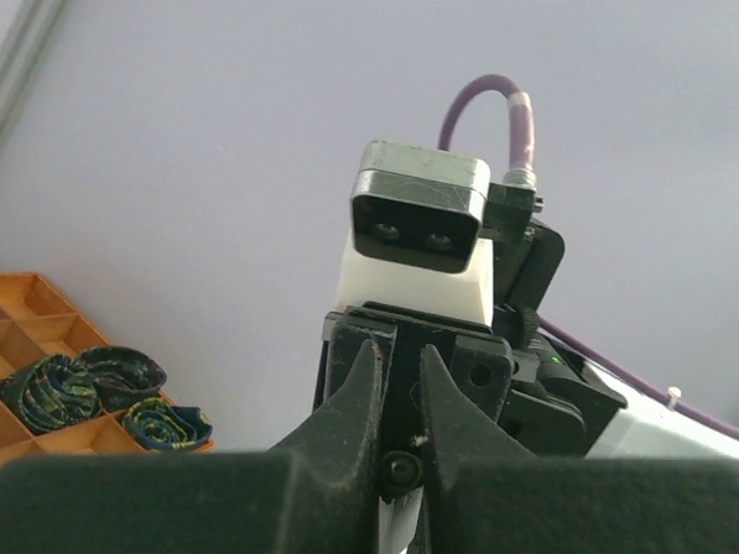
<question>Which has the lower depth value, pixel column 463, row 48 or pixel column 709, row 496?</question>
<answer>pixel column 709, row 496</answer>
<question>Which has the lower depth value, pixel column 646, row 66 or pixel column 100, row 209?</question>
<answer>pixel column 646, row 66</answer>
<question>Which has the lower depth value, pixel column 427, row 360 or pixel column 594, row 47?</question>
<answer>pixel column 427, row 360</answer>
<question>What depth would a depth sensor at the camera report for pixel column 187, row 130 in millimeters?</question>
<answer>688 mm</answer>
